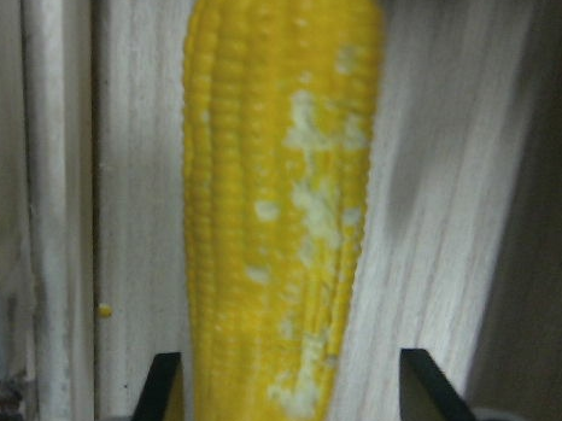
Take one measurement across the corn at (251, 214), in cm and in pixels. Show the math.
Real size: about 4.1 cm
Edge pixels: (185, 214), (363, 214)
Size in pixels = 363 - 185 = 178 px
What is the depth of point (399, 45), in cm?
17.2
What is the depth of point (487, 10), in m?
0.169
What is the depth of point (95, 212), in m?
0.183
